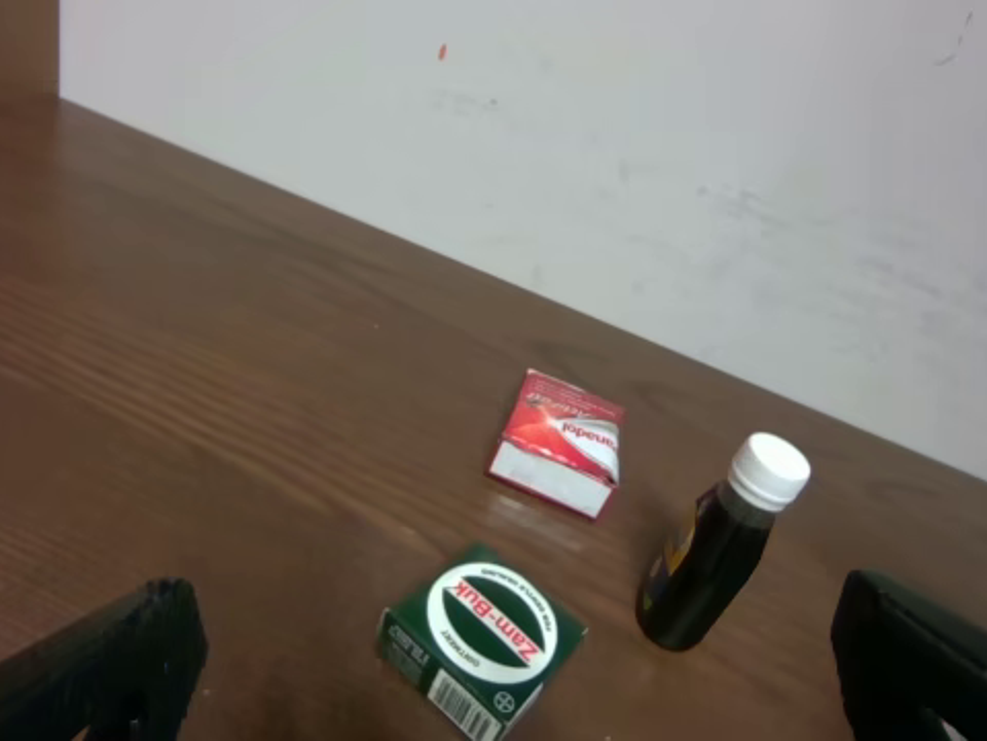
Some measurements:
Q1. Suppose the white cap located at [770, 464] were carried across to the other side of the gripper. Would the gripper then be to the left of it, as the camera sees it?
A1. no

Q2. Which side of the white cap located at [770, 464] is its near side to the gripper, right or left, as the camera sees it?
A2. left

